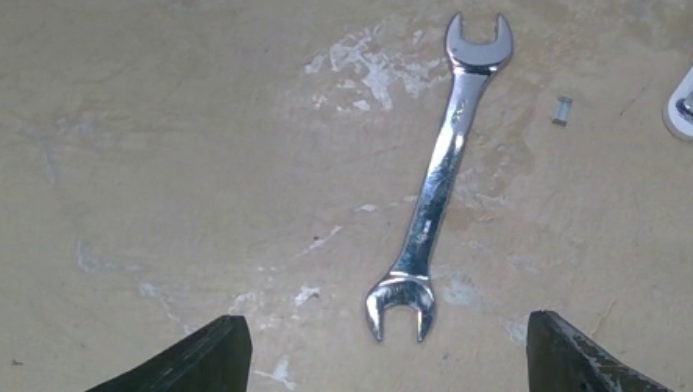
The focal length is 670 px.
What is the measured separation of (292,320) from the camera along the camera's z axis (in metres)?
0.323

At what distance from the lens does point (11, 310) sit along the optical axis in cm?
33.8

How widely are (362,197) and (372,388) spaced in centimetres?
9.1

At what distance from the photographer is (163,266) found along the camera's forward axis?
0.335m

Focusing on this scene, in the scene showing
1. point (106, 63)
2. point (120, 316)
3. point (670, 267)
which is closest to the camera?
point (670, 267)

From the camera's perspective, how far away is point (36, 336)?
13.14 inches

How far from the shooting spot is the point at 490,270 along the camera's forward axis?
12.54 inches

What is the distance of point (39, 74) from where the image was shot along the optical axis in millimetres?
363

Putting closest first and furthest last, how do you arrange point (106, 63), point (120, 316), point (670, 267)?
point (670, 267) → point (120, 316) → point (106, 63)

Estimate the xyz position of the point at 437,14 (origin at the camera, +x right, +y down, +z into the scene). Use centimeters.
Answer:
(4.8, -9.4, 34.9)

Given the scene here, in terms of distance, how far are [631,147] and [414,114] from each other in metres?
0.111

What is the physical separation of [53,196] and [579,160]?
0.261 m

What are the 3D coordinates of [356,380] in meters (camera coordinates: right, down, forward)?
(0.005, 0.086, 0.314)

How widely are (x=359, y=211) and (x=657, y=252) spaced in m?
0.148

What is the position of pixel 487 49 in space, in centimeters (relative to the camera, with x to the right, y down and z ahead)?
(7.3, -7.5, 33.9)

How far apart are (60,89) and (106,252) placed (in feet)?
0.291

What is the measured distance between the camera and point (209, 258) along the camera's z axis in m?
0.333

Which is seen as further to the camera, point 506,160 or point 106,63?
point 106,63

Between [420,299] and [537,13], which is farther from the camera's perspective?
[537,13]

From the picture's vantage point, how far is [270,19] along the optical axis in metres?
0.357

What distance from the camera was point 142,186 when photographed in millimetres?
344

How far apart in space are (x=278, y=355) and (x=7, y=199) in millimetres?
156

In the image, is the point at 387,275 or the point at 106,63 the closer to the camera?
the point at 387,275
